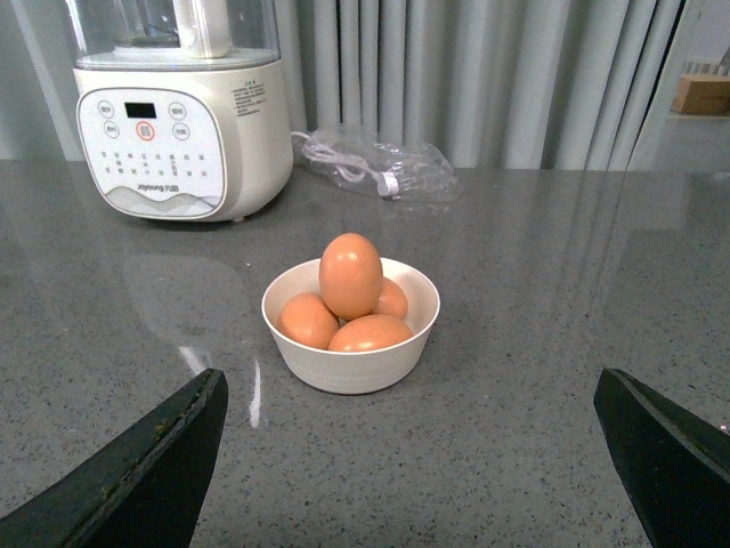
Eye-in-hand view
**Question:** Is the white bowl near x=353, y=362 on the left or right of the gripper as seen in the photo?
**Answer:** Left

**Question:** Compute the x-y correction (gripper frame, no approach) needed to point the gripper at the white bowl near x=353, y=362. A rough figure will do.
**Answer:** Left: 2cm, then down: 10cm

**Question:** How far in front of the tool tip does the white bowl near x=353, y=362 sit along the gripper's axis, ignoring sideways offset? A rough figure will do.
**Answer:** Approx. 13cm

